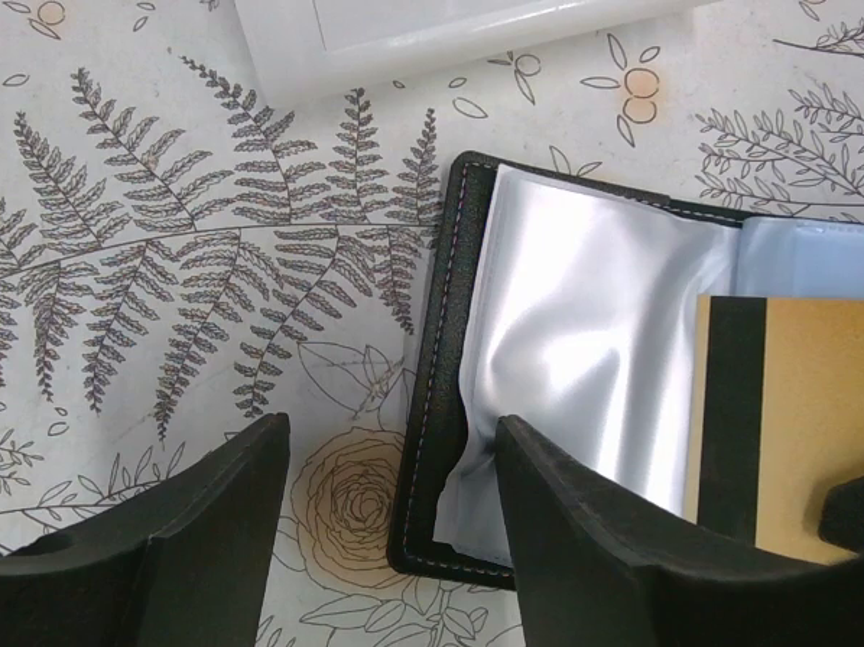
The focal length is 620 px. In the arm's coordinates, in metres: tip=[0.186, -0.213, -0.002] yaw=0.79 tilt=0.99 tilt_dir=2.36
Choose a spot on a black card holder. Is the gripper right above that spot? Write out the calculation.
Black card holder: pixel (437, 436)
Where the gripper would land: (394, 431)
Gap right in the image ≈ 0.010 m
Gap up in the image ≈ -0.001 m
Image right, in the arm's axes = (cos(yaw), sin(yaw)) = (cos(0.79), sin(0.79)) = (0.704, 0.710)
Image up, in the arm's axes = (-sin(yaw), cos(yaw)) = (-0.710, 0.704)
Move = gap right × image right + gap up × image up = 0.010 × (0.704, 0.710) + (-0.001) × (-0.710, 0.704) = (0.008, 0.006) m
New position = tip + move = (0.186, -0.213) + (0.008, 0.006) = (0.194, -0.207) m
Length of the move = √(0.008² + 0.006²) = 0.010 m
Lined up (within 0.02 m)? 0.010 < 0.02, so yes
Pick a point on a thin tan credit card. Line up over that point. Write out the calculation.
Thin tan credit card: pixel (819, 368)
Where the gripper would land: (394, 431)
Gap right in the image ≈ 0.099 m
Gap up in the image ≈ 0.015 m
Image right, in the arm's axes = (cos(yaw), sin(yaw)) = (cos(0.79), sin(0.79)) = (0.704, 0.710)
Image up, in the arm's axes = (-sin(yaw), cos(yaw)) = (-0.710, 0.704)
Move = gap right × image right + gap up × image up = 0.099 × (0.704, 0.710) + 0.015 × (-0.710, 0.704) = (0.059, 0.081) m
New position = tip + move = (0.186, -0.213) + (0.059, 0.081) = (0.245, -0.132) m
Length of the move = √(0.059² + 0.081²) = 0.100 m
Lined up before moving (within 0.02 m)? 0.100 ≥ 0.02, so no
